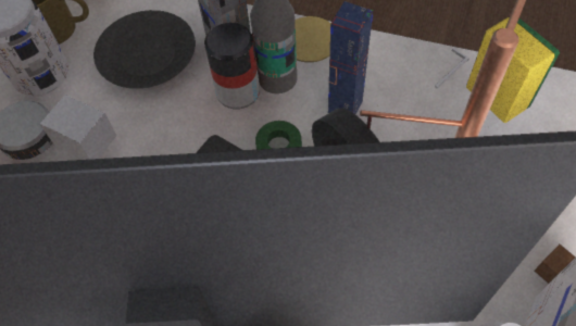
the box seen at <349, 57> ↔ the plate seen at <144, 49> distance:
0.37 m
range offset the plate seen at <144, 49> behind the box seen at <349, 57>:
0.20 m
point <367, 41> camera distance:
0.77 m
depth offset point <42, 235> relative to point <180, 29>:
-0.58 m
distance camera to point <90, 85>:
0.93 m
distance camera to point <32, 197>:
0.33 m
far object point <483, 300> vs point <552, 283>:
Point <552, 283>
